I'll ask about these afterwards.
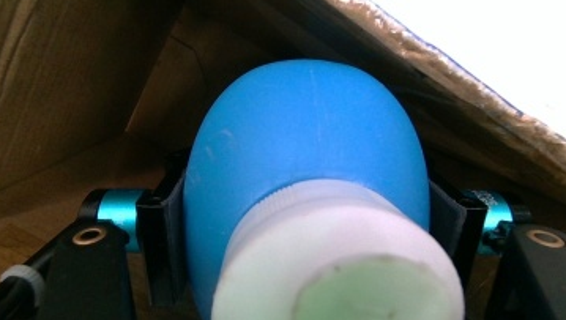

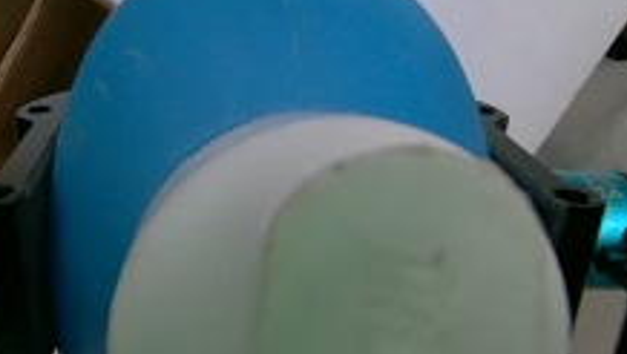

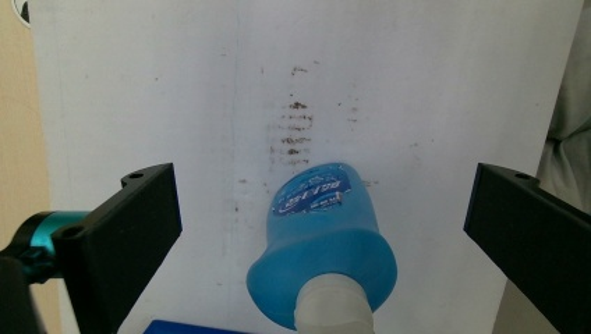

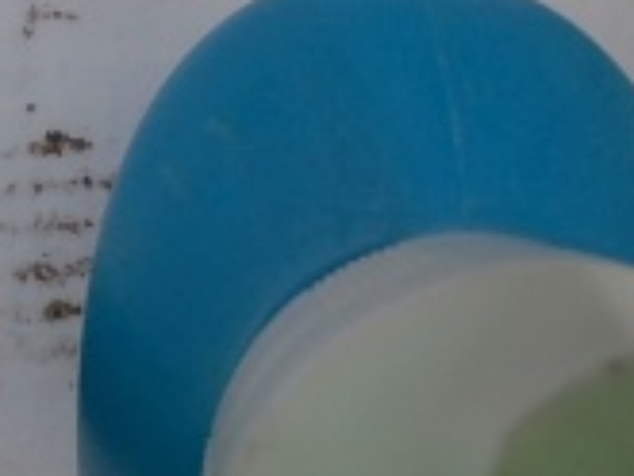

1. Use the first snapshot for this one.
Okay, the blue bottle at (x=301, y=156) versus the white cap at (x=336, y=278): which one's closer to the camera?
the white cap
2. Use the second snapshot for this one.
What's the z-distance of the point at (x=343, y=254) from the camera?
5.7 cm
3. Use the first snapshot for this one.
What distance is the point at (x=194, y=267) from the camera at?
8.8 cm
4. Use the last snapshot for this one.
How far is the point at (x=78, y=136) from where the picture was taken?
21.7 cm
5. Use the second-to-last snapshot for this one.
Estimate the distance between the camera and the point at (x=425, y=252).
31.9 cm
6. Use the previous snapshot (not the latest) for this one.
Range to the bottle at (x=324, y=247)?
14.9 cm
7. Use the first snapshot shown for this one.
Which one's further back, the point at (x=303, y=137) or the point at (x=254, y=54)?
the point at (x=254, y=54)
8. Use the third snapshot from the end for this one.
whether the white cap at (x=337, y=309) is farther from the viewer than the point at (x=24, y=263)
no
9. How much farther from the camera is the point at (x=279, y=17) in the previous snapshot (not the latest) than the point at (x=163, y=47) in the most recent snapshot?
5.9 cm
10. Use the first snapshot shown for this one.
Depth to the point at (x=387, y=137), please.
9.0 cm
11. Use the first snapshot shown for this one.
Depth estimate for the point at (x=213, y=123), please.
9.2 cm
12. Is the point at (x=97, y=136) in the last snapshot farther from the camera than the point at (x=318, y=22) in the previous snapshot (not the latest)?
no
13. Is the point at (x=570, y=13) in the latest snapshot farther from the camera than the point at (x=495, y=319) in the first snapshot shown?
yes
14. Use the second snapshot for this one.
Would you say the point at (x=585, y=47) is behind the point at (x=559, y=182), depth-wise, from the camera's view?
yes
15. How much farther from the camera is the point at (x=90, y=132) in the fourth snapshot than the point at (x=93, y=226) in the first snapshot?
14.1 cm
